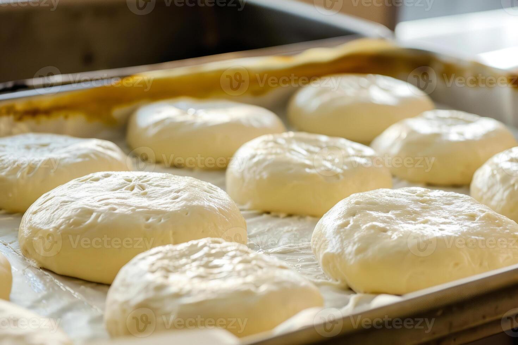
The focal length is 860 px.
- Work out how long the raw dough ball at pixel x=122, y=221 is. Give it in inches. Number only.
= 3.8
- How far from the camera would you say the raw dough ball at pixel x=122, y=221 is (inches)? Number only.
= 14.8
